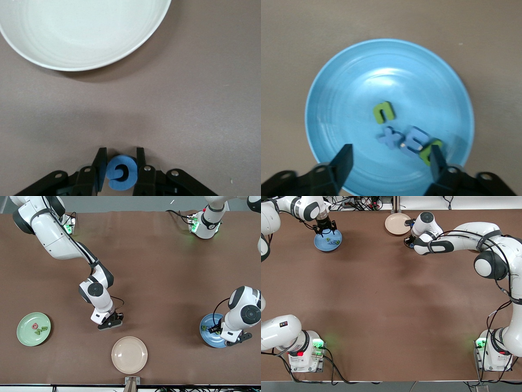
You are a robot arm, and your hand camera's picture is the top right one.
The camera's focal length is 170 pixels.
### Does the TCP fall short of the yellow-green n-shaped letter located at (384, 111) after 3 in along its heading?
No

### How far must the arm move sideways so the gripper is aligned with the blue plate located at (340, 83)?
Left by 6.6 cm

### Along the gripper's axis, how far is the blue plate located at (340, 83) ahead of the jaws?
5.0 cm

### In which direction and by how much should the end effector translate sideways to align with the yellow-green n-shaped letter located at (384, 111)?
Left by 1.2 cm

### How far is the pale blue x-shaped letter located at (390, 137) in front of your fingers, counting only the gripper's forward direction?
4.9 cm

